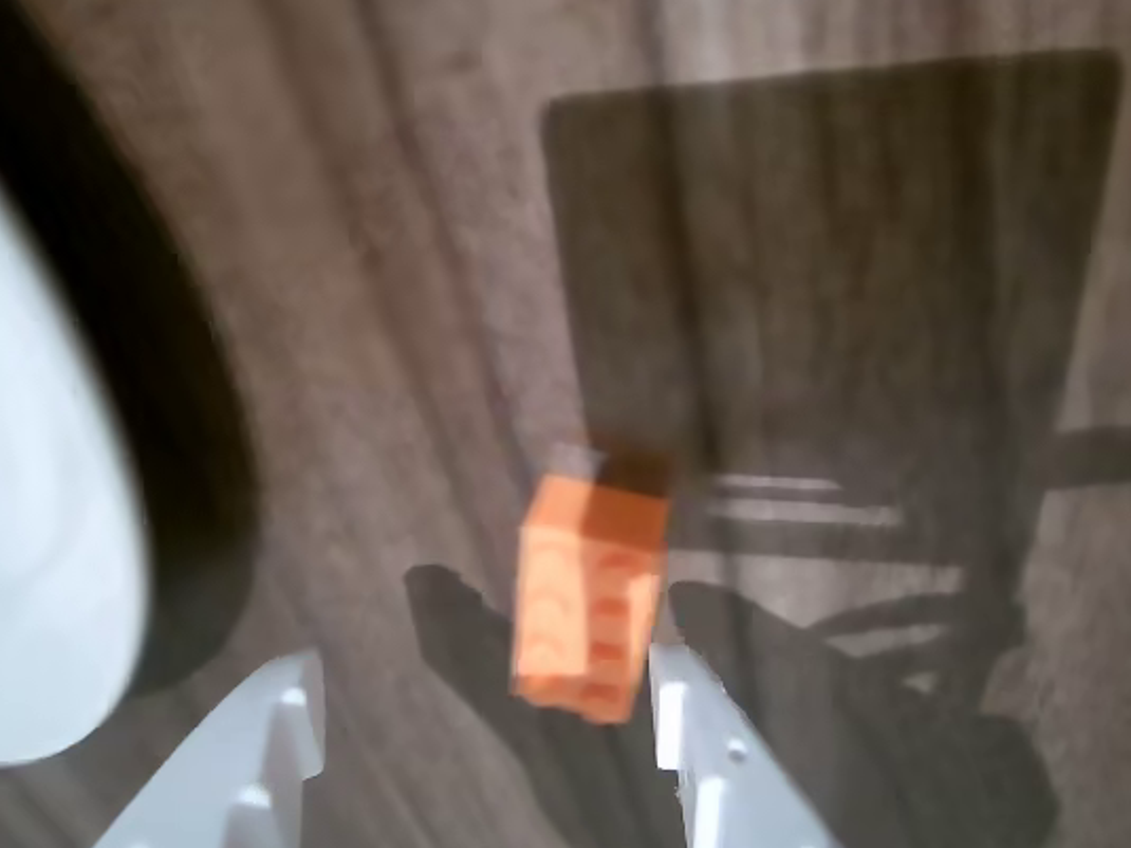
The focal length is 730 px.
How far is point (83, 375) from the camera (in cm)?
9.0
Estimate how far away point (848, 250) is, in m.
0.079
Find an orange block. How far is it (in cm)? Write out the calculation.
Pixel: (590, 546)
Endpoints: (518, 586), (655, 614)
Size in pixels = √((655 - 518)² + (614 - 586)²) = 140 px
Physical size ≈ 1.9 cm
Depth = focal length · physical size / size in pixels = 730 · 1.9 / 140 = 9.9 cm
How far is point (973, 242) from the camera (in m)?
0.075
